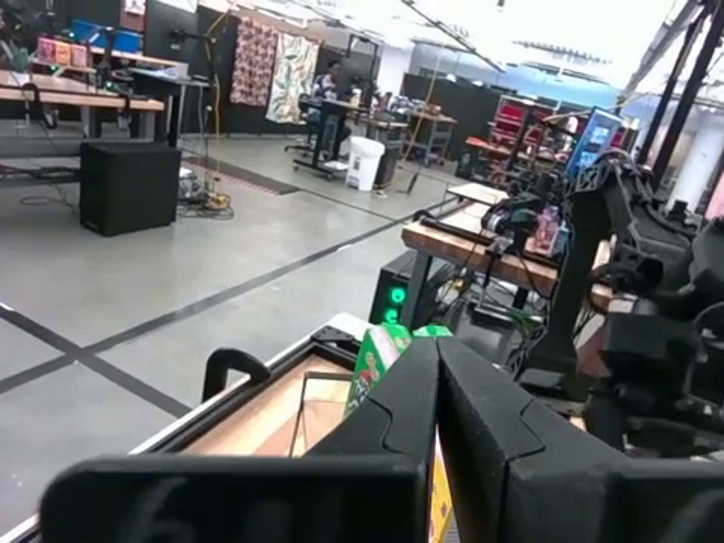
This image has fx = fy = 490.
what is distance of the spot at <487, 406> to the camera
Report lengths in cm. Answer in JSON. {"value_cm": 7.1}
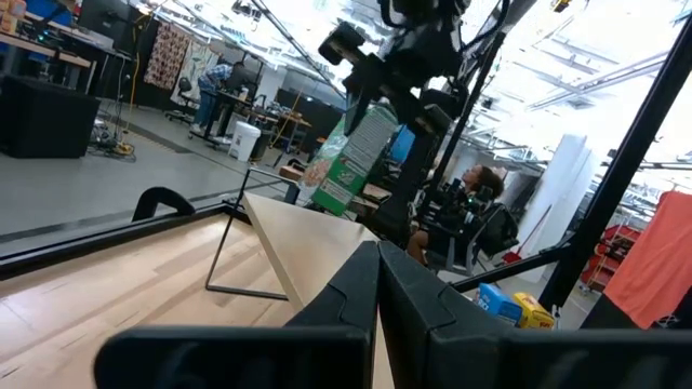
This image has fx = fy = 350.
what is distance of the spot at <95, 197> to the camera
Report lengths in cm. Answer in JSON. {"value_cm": 274.9}
